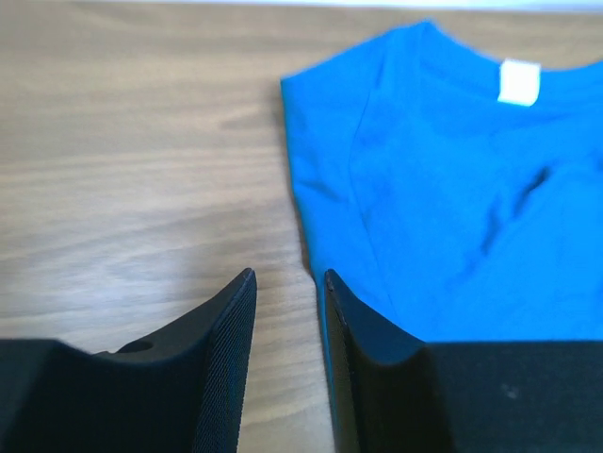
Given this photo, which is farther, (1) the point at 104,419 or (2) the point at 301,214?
(2) the point at 301,214

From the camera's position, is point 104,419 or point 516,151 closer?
point 104,419

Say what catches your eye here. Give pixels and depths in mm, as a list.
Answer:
- white neck tag [518,82]: 232 mm
- shirt [452,189]: 220 mm

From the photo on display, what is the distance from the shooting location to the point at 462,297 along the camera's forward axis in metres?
0.214

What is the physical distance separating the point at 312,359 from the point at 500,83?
0.203 m

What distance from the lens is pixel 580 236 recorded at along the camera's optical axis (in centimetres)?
23.4

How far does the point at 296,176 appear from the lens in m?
0.196

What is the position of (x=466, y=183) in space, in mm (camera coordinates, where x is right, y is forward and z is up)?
(98, 222, 29)

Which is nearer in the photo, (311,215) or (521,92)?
(311,215)

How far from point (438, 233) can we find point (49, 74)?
0.722 feet

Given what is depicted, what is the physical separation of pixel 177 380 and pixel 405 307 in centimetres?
16.7

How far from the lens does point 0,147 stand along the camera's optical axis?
0.171 m

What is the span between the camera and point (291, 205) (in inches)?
7.82

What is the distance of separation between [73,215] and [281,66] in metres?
0.131

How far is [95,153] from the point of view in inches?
7.06

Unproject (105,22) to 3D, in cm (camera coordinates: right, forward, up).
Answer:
(-10.0, 18.5, 10.6)

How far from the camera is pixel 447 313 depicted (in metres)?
0.211

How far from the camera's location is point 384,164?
0.207m
